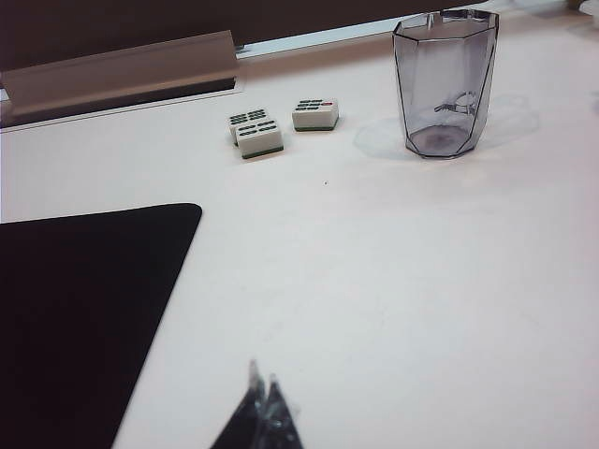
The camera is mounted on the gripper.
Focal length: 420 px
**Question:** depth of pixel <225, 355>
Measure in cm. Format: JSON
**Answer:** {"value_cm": 24.5}

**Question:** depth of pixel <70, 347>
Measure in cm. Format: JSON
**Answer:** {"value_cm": 26.5}

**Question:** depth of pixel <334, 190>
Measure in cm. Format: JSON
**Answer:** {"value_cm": 36.2}

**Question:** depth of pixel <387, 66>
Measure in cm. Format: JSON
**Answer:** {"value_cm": 57.1}

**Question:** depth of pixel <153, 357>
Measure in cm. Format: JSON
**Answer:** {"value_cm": 25.2}

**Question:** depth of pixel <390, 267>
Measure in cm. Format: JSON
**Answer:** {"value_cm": 28.0}

